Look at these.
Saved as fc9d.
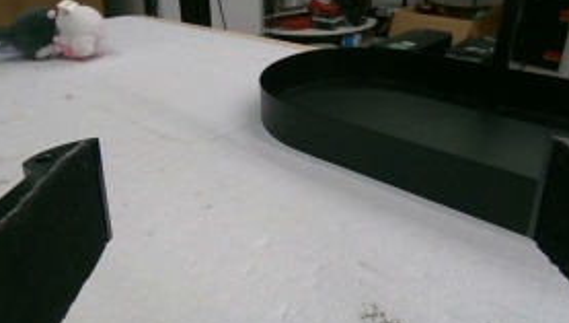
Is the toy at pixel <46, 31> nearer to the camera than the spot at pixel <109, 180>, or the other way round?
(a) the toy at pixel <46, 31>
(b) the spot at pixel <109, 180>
b

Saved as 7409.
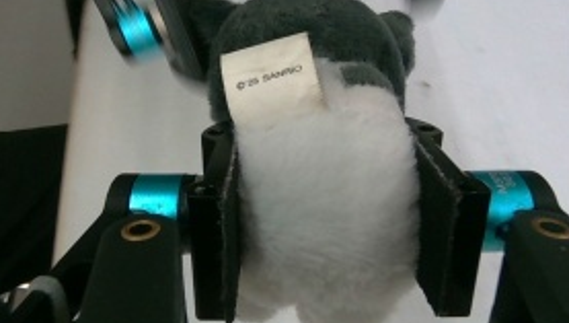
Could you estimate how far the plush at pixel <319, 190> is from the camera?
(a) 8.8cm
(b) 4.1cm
a

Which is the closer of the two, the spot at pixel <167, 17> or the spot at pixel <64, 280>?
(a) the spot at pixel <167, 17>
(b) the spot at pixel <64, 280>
b

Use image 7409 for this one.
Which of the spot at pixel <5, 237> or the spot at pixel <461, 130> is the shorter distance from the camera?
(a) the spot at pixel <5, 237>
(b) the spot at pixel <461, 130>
b

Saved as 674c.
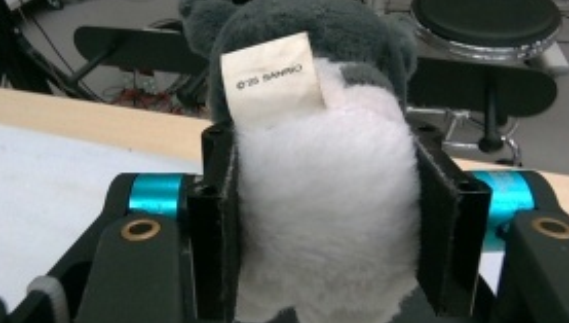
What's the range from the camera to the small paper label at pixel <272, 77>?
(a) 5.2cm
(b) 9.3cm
b

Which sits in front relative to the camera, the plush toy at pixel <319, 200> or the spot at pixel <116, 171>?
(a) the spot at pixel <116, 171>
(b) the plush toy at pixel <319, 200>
b

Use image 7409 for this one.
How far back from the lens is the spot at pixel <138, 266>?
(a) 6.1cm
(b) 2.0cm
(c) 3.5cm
a

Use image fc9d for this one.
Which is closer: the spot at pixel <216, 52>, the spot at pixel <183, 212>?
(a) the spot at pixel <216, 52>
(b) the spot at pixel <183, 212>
b

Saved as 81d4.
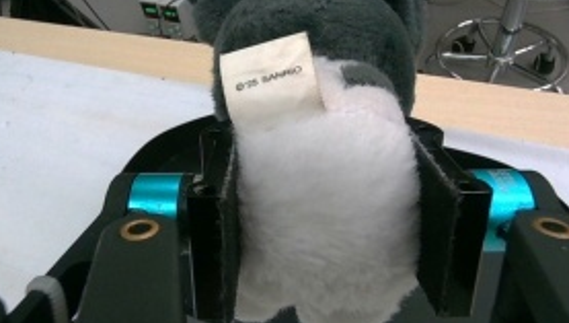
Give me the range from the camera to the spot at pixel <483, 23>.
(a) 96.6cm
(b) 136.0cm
b

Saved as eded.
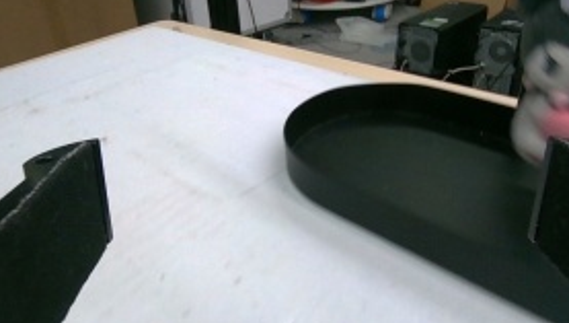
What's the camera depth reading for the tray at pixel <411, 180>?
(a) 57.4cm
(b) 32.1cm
b

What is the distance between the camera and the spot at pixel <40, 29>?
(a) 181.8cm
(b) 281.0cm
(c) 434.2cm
a

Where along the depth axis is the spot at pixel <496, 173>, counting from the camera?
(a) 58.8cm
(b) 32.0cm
b

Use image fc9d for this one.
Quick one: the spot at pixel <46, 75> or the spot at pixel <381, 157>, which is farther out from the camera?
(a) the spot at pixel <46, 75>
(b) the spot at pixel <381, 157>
a

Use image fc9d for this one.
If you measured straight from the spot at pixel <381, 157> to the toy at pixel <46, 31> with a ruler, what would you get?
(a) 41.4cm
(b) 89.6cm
a

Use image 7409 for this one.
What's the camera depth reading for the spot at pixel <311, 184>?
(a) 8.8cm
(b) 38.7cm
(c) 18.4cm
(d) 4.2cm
a

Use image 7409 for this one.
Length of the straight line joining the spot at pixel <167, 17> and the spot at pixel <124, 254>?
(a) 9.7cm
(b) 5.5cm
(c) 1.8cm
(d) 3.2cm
a

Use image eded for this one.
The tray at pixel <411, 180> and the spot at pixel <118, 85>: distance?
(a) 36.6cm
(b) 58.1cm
a

